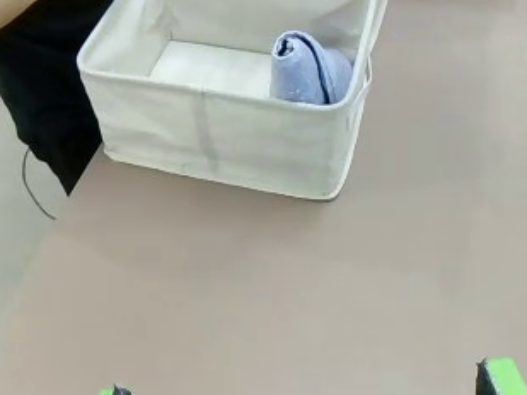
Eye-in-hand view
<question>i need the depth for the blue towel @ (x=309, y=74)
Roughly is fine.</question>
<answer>55 centimetres</answer>
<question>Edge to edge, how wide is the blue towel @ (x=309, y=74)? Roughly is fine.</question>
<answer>6 centimetres</answer>
